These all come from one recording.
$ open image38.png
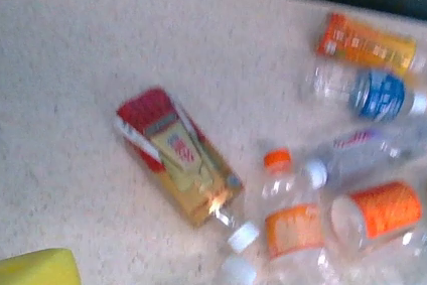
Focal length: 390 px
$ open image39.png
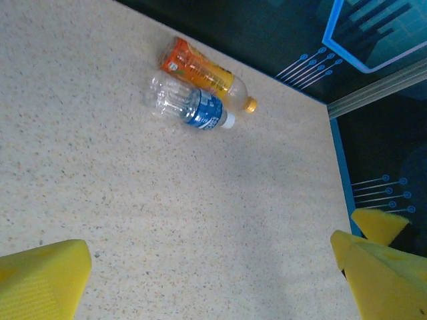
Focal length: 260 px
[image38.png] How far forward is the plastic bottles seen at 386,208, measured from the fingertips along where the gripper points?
9.9 in

